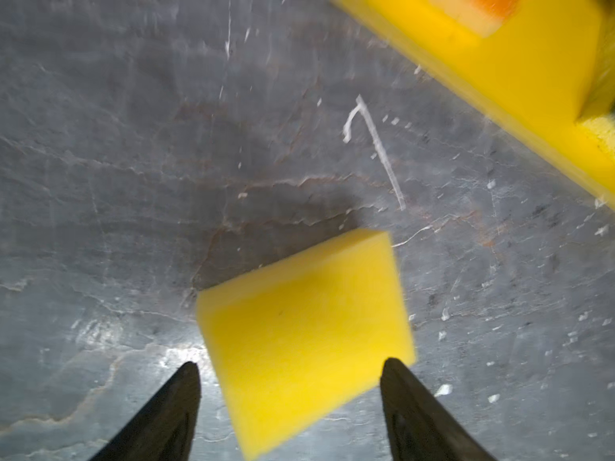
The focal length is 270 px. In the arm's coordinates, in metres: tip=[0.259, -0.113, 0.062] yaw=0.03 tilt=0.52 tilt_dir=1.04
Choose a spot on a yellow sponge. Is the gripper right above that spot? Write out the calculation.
Yellow sponge: at (306, 330)
Spot straight below the gripper: (275, 355)
Gap right in the picture ≈ 0.014 m
Gap up in the picture ≈ 0.009 m
Picture right, in the arm's axes = (cos(yaw), sin(yaw)) = (cos(0.03), sin(0.03)) = (1.000, 0.030)
Picture up, in the arm's axes = (-sin(yaw), cos(yaw)) = (-0.030, 1.000)
Move = gap right · picture right + gap up · picture up = 0.014 · (1.000, 0.030) + 0.009 · (-0.030, 1.000) = (0.014, 0.009) m
Target = tip + move = (0.259, -0.113) + (0.014, 0.009) = (0.273, -0.104) m
Length of the move = √(0.014² + 0.009²) = 0.017 m
Lined up (within 0.02 m)? 0.017 < 0.02, so yes
